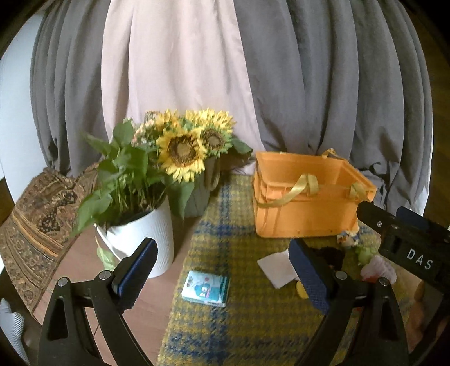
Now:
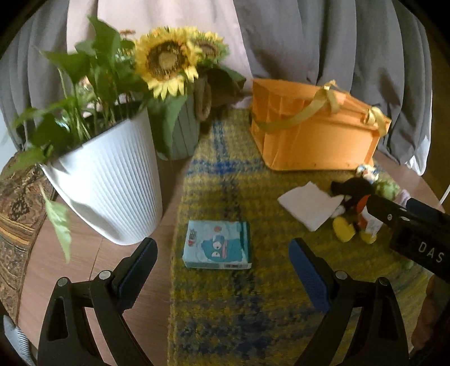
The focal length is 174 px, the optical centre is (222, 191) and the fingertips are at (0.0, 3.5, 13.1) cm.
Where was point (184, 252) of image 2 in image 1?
[183, 290]
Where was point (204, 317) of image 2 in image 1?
[188, 332]
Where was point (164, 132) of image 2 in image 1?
[179, 206]
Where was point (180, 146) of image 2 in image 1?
[193, 209]
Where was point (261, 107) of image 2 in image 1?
[257, 185]
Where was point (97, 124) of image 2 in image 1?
[132, 199]
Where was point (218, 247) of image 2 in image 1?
[204, 291]
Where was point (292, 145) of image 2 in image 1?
[277, 219]
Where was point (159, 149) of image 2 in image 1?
[175, 214]
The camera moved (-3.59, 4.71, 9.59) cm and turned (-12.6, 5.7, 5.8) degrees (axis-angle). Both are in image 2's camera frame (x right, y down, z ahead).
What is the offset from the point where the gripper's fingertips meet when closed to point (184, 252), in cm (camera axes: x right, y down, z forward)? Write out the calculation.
Match in image 1: (183, 290)
Lens distortion: too large to triangulate
Depth by eye ≈ 16.8 cm
Right of the camera ≈ -4.0 cm
Down from the camera ≈ 6.3 cm
Offset = (right, down, depth) - fingertips = (-4.0, 6.3, 16.8) - (0.0, 3.5, 13.1) = (-4.0, 2.8, 3.7) cm
Is that point where the fingertips would close? no
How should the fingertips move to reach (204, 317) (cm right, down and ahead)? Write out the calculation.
Match in image 1: (188, 332)
Lens distortion: too large to triangulate
Depth by eye ≈ 13.9 cm
Right of the camera ≈ -1.9 cm
Down from the camera ≈ 12.6 cm
Offset = (right, down, depth) - fingertips = (-1.9, 12.6, 13.9) - (0.0, 3.5, 13.1) = (-1.9, 9.1, 0.8) cm
Is that point where the fingertips would close? no
